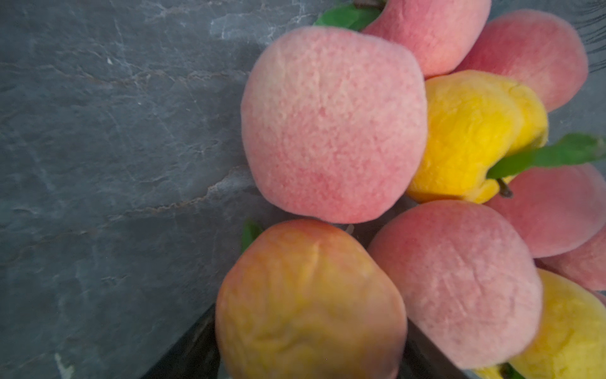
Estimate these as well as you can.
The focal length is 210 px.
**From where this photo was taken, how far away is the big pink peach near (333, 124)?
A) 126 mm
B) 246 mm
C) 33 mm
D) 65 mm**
D)

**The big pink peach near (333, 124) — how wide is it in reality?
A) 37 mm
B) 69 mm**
B)

